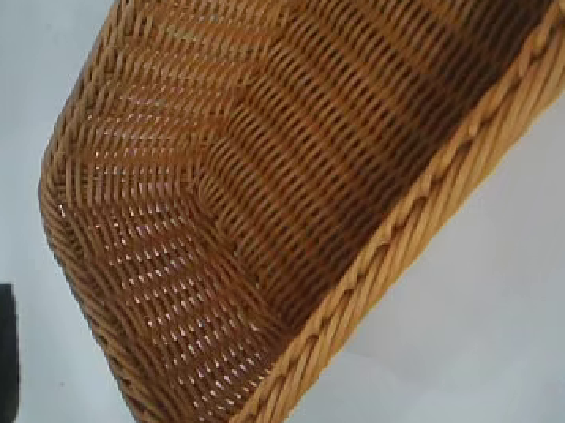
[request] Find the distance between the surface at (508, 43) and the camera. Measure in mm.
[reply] around 307 millimeters
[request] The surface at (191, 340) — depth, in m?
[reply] around 0.379 meters
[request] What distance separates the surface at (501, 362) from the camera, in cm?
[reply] around 32.7 centimeters
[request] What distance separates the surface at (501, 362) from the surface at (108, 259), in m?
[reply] around 0.185 meters
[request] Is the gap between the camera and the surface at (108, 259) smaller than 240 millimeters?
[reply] nope
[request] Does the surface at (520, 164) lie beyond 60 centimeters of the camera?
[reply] nope
